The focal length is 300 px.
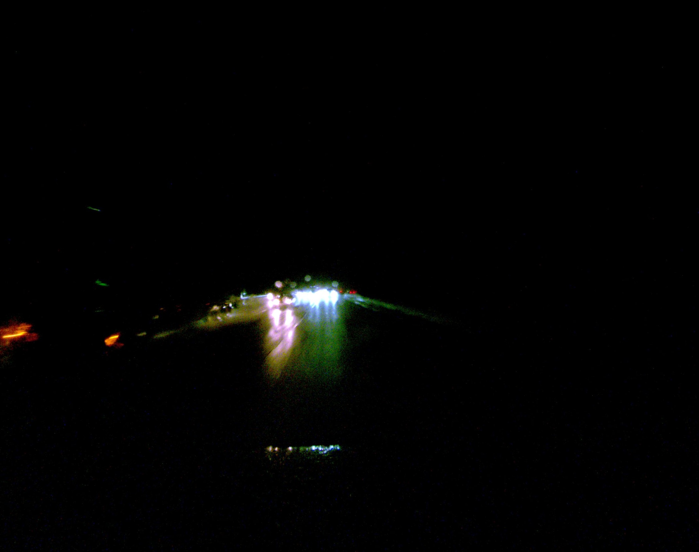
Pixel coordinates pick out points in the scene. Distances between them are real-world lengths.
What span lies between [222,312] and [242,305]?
391cm

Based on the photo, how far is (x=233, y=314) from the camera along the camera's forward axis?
59.9ft

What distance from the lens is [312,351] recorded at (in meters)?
7.92

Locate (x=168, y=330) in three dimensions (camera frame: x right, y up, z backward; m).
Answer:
(-7.41, -2.17, -11.13)

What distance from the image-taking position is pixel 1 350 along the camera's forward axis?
16.0 feet

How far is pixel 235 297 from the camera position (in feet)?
61.9

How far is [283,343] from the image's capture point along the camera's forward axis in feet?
30.1

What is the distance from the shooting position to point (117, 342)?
7841mm

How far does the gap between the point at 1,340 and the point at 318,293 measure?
61906 millimetres

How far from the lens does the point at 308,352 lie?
784cm

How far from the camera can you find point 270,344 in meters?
9.33

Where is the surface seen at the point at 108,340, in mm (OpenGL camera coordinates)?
(-6767, -1751, -7517)

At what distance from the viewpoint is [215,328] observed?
535 inches

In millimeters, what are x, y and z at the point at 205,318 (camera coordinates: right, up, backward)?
(-7454, -2096, -14234)

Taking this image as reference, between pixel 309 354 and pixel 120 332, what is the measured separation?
5.75m
